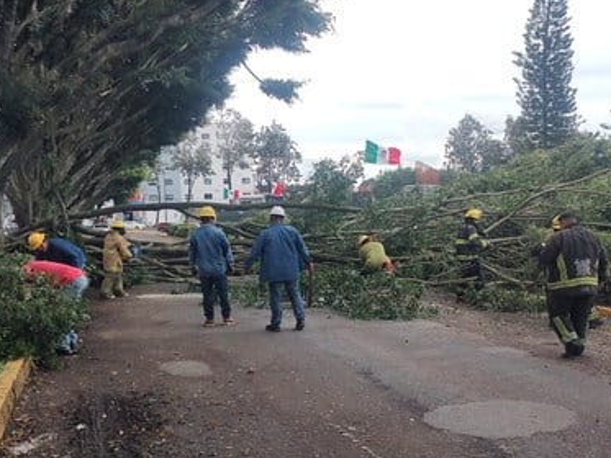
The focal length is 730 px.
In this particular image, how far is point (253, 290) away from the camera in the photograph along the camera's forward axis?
41.7 ft

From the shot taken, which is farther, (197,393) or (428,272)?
(428,272)

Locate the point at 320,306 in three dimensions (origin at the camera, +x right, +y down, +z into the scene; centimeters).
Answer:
(25, 129, 1208)

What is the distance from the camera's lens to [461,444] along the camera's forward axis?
478 cm

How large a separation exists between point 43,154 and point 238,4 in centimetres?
718

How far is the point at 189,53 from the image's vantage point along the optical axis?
15.3m

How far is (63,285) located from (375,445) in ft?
15.5

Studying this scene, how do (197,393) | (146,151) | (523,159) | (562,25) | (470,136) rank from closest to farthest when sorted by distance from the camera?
(197,393)
(523,159)
(146,151)
(562,25)
(470,136)

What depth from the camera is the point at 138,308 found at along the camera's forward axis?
39.9ft

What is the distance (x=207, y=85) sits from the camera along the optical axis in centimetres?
2018

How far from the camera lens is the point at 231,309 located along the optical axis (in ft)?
38.2

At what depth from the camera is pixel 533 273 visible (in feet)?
41.2

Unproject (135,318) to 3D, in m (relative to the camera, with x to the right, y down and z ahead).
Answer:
(-2.54, 1.34, 10.98)

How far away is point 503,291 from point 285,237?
4256 millimetres

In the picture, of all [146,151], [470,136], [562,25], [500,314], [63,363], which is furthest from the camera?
[470,136]

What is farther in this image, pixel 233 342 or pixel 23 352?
pixel 233 342

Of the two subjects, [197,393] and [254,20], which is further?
[254,20]

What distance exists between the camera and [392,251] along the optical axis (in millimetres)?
14108

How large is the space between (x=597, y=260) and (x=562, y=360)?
1139 mm

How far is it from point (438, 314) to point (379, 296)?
0.94 m

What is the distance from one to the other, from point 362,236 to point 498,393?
752cm

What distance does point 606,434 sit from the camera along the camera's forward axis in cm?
495

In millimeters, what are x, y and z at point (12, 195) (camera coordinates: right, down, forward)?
(-7776, -876, 19753)
